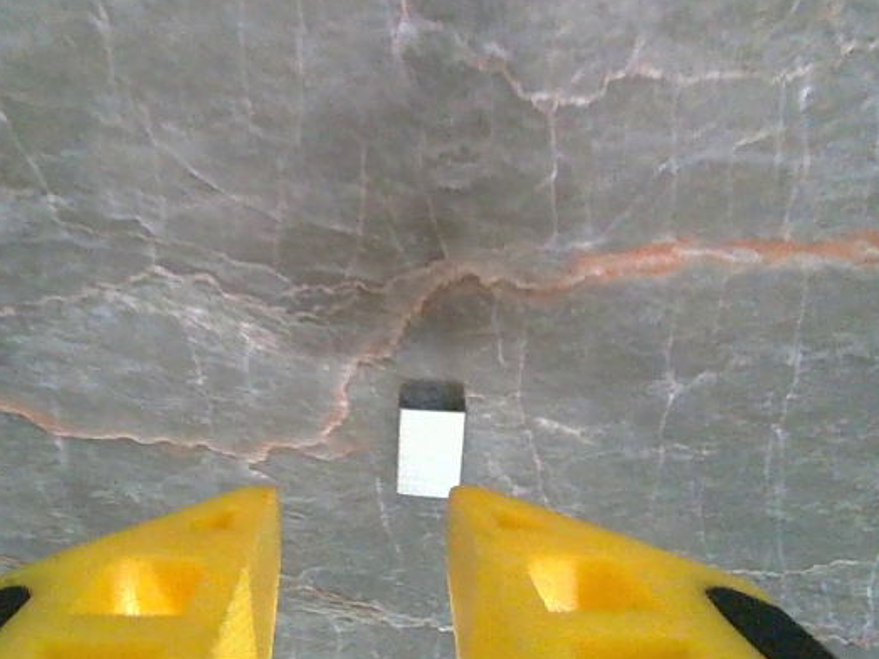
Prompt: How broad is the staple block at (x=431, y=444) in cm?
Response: 1.2

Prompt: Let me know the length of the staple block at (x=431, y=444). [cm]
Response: 2.2

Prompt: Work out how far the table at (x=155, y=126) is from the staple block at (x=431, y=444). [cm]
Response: 7.6

